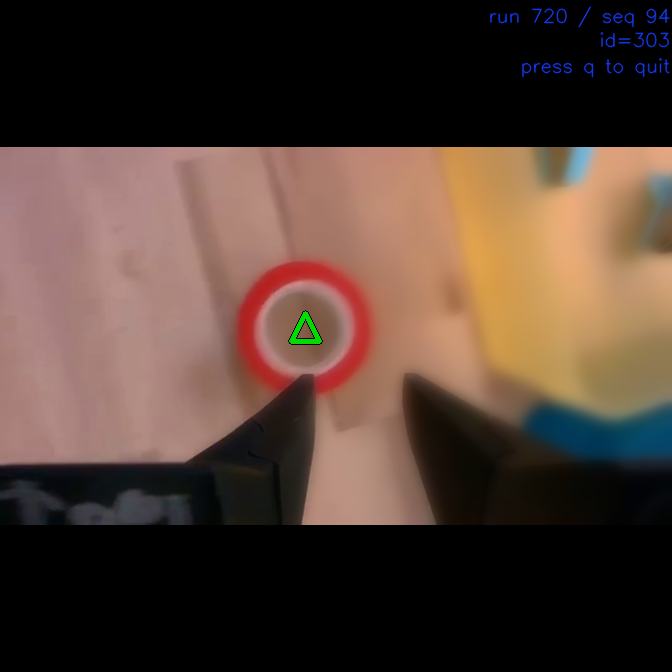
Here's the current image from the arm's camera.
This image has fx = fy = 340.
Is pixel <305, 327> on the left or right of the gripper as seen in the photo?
left
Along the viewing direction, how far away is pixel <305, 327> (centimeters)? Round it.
18 centimeters
